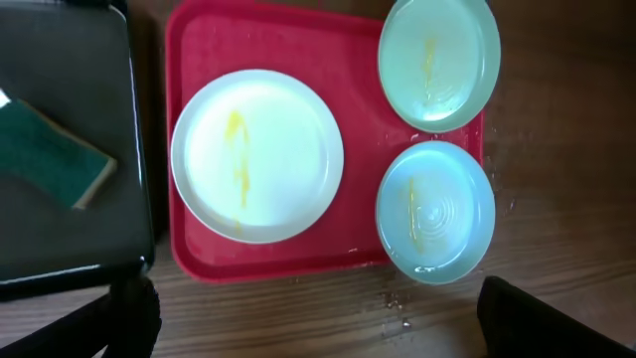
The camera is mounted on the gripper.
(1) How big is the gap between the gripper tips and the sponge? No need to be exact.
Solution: approximately 30 cm
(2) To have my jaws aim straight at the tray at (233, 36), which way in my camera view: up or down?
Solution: up
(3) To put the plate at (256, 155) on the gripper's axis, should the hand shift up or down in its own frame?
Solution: down
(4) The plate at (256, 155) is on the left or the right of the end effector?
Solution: left
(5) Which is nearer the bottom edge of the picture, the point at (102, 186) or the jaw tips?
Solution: the jaw tips
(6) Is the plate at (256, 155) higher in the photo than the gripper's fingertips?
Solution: yes
